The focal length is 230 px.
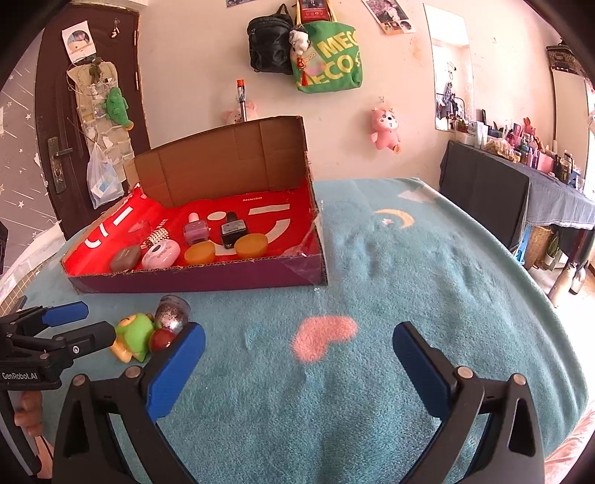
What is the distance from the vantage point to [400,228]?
0.904 ft

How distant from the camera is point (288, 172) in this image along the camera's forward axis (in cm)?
38.8

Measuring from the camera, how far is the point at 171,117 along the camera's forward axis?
1.02m

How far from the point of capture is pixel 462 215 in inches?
10.92

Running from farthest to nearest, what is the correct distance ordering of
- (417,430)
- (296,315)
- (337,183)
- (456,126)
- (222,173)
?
(456,126)
(337,183)
(222,173)
(296,315)
(417,430)

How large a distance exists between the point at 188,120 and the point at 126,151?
40.7cm

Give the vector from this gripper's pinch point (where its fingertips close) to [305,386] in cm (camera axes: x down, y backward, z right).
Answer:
(4.5, 0.0, 0.4)

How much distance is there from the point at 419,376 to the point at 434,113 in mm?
1410

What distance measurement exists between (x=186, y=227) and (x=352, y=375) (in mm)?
268

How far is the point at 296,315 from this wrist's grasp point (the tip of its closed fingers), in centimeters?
5.3

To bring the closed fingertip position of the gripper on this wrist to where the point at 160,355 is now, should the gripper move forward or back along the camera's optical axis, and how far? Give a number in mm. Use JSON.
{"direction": "back", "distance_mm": 55}

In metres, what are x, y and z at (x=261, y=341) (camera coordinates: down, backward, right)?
(0.063, -0.163, -0.028)

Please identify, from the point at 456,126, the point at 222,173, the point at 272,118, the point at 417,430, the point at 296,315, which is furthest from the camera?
the point at 456,126

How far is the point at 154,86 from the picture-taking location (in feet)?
2.90

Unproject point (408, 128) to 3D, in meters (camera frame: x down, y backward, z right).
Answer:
(-0.718, -1.005, 0.611)

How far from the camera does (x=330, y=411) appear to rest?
11.3 centimetres

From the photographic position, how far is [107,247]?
279 millimetres

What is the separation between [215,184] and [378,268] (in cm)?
33.5

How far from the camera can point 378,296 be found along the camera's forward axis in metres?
0.19

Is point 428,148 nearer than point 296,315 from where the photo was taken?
No

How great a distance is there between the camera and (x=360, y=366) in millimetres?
136

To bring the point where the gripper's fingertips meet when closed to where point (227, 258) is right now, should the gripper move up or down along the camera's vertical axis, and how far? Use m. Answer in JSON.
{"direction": "up", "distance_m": 0.036}

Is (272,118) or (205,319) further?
(272,118)

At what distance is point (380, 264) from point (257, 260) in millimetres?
124

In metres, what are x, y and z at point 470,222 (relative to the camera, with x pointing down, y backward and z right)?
(-0.052, -0.259, 0.251)

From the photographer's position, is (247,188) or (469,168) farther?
(469,168)

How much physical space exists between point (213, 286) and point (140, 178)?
361mm
